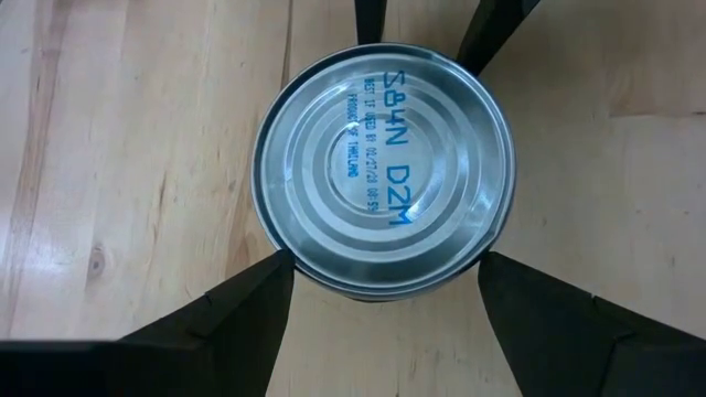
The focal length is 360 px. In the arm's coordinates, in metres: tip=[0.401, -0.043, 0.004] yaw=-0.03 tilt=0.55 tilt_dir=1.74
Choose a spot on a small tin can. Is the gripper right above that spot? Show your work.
Small tin can: pixel (383, 161)
Where the gripper would land: (389, 264)
Error right in the picture ≈ -0.001 m
Error up in the picture ≈ 0.027 m
Picture right, in the arm's axes = (cos(yaw), sin(yaw)) = (cos(-0.03), sin(-0.03)) = (1.000, -0.030)
Picture up, in the arm's axes = (-sin(yaw), cos(yaw)) = (0.030, 1.000)
Move = error right · picture right + error up · picture up = -0.001 · (1.000, -0.030) + 0.027 · (0.030, 1.000) = (0.000, 0.027) m
New position = tip + move = (0.401, -0.043) + (0.000, 0.027) = (0.401, -0.016) m
Length of the move = √(0.000² + 0.027²) = 0.027 m
Lined up (within 0.02 m)? 0.027 ≥ 0.02, so no
